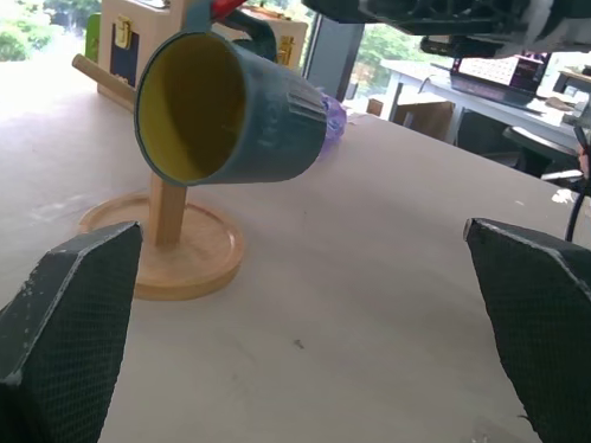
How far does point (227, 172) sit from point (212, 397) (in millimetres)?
117

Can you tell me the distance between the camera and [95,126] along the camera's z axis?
50.7cm

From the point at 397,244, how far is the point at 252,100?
0.839ft

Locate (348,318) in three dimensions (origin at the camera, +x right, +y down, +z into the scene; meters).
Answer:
(0.036, 0.067, 0.327)

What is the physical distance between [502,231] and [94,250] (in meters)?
0.075

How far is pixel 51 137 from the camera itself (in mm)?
457

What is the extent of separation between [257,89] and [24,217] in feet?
0.741

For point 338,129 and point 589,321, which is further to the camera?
point 338,129

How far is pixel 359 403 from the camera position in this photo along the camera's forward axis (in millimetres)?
264

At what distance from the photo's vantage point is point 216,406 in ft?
0.779

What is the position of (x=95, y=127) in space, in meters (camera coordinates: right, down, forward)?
(-0.225, -0.106, 0.504)

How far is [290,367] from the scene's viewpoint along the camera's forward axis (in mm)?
274

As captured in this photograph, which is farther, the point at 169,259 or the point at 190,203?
the point at 190,203

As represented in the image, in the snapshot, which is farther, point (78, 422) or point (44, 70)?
point (44, 70)

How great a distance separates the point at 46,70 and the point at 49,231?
416 millimetres

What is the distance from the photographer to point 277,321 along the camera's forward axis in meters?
0.307

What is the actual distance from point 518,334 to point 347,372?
0.210m

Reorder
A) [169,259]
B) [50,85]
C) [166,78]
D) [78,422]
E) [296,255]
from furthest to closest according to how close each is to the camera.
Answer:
[50,85], [296,255], [169,259], [166,78], [78,422]

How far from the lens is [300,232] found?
412mm

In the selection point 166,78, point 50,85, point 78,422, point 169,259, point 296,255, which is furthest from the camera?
point 50,85

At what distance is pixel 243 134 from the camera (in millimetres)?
217

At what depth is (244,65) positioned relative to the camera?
0.712 feet

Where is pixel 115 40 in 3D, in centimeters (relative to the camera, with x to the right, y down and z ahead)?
(-21.4, -21.6, 53.2)
